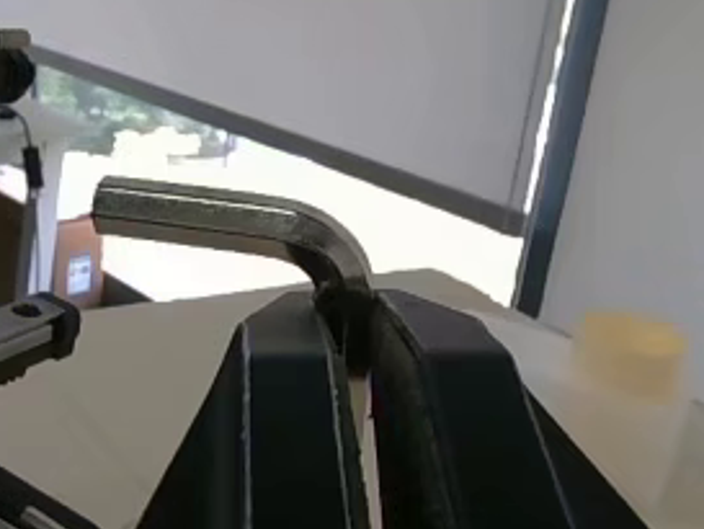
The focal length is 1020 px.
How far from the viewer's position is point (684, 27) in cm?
89.4

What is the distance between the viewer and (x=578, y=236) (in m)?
0.996

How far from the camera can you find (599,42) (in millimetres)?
947

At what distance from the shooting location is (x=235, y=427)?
0.071m

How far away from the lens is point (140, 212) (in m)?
0.101

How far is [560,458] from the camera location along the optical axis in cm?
7.3

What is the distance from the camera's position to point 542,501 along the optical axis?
6.9cm

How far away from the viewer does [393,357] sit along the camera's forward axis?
3.41 inches

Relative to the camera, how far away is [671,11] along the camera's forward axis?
2.948 feet
